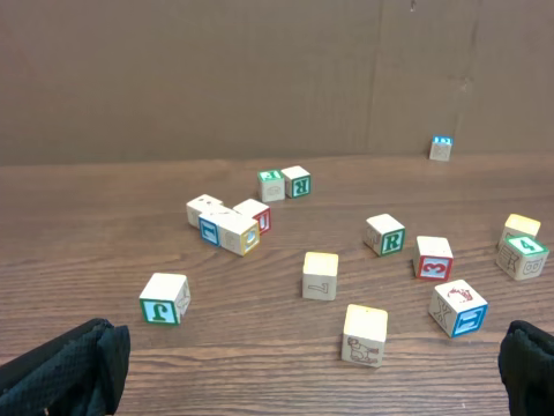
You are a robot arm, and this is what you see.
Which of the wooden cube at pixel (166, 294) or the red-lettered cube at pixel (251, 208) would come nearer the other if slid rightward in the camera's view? The wooden cube.
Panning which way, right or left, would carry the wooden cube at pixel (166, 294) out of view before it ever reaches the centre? Right.
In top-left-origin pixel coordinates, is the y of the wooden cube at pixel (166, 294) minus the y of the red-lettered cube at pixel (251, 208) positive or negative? Positive.
